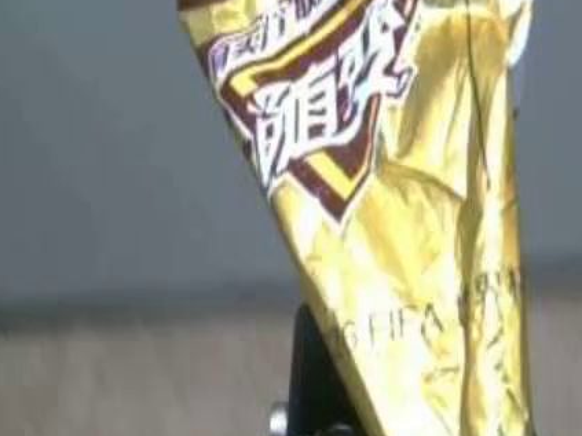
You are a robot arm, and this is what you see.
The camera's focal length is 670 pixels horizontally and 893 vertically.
- Distance, the spot at pixel (267, 267) to the spot at pixel (190, 145)? (Unit: cm) Round it. Number only.
= 12
- Quick one: depth of the spot at pixel (112, 282)? (Unit: cm) Round it. Number only.
= 71
- Give me the depth of the spot at pixel (175, 356). (Unit: cm) Round it. Number only.
= 72
- What's the depth to the spot at pixel (267, 267)? (Unit: cm) Round it. Number only.
= 69
